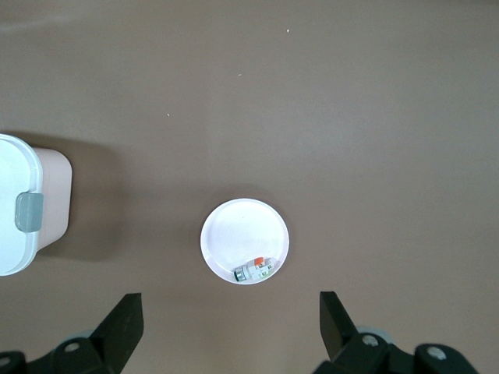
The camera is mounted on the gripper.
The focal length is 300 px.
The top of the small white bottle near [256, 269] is 33 millimetres above the table.
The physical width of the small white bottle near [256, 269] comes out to 40 millimetres.
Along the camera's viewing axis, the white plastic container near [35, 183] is 488 millimetres out.
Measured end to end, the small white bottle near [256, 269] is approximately 90 millimetres.
